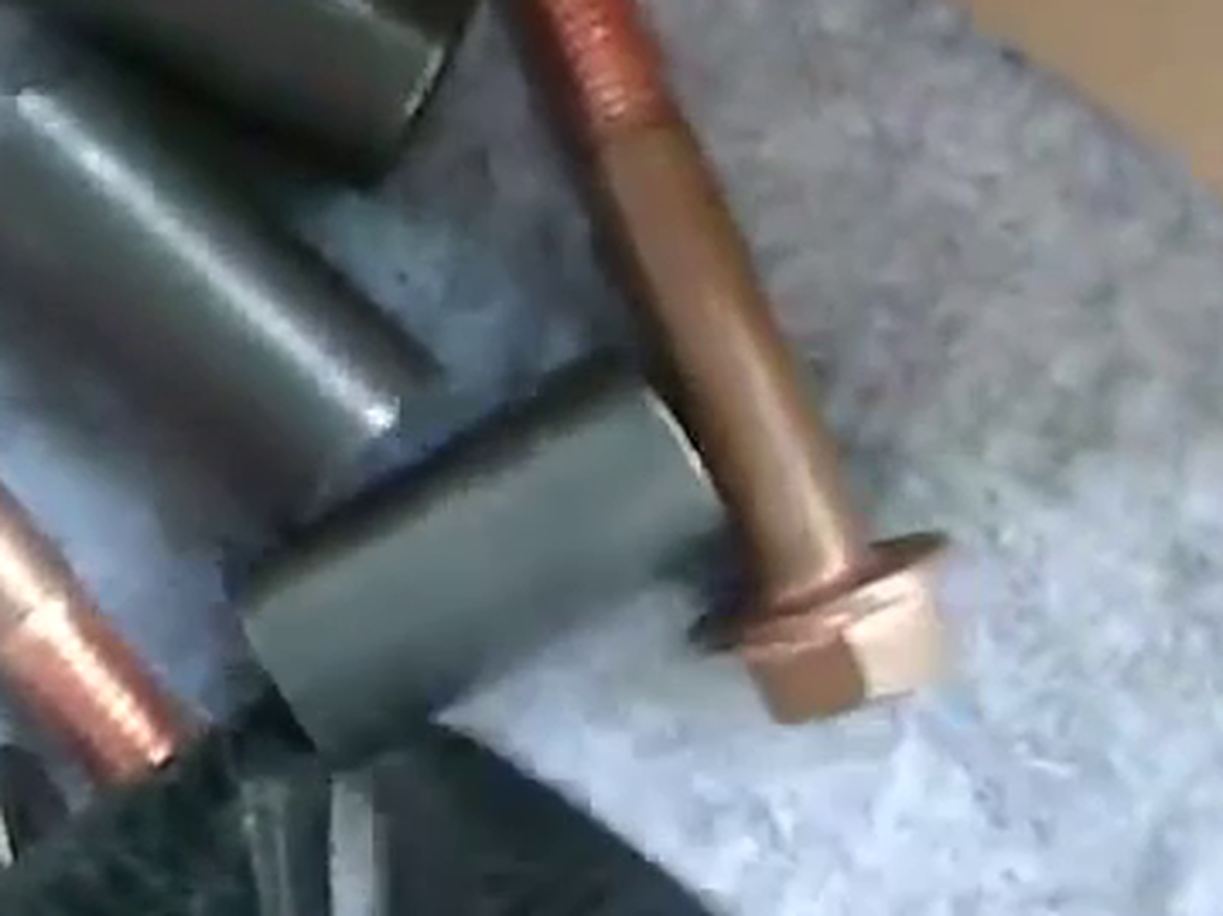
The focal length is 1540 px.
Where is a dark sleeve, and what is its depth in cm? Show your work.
Position in the image: (483, 548)
Endpoints: (264, 670), (685, 436)
Size in the image = sqrt((685 - 264)^2 + (670 - 436)^2) = 482 px
Physical size: about 3.4 cm
Depth = focal length * physical size / size in the image = 1540 * 3.4 / 482 = 10.9 cm
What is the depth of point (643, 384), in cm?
10.9
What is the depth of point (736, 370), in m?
0.114
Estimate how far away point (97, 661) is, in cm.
11.7
